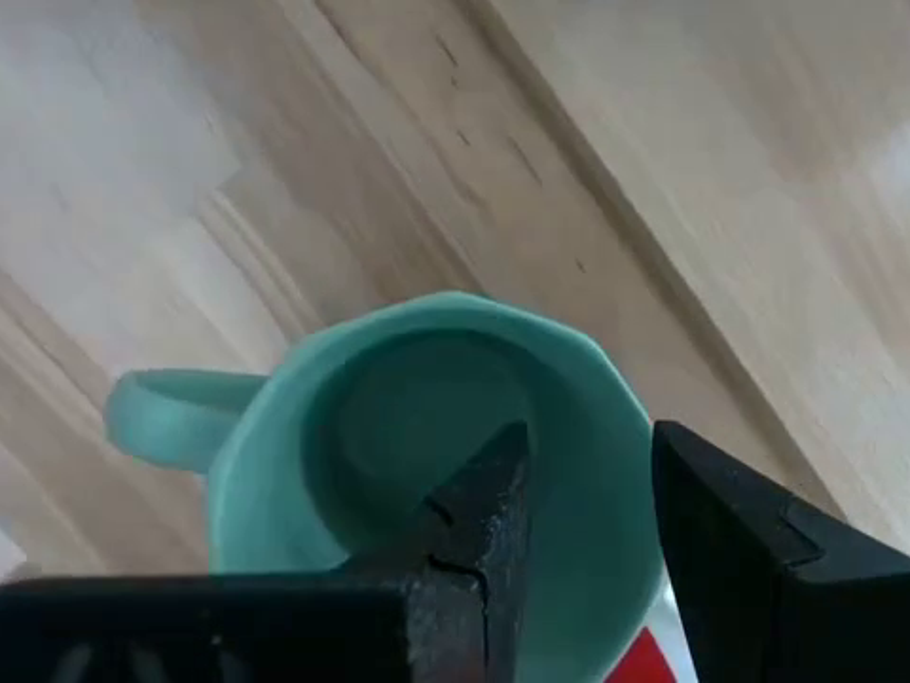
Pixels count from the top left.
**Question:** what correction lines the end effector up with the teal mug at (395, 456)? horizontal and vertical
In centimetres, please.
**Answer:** left by 5.0 cm, down by 3.2 cm

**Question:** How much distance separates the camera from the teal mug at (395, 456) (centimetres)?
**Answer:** 16.9 cm

